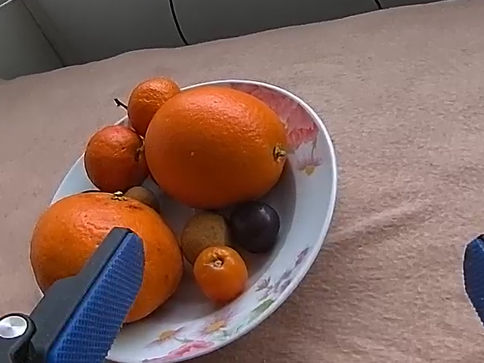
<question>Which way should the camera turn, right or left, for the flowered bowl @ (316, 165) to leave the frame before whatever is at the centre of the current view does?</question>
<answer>Left.</answer>
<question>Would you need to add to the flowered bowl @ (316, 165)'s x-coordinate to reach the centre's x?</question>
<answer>No.</answer>
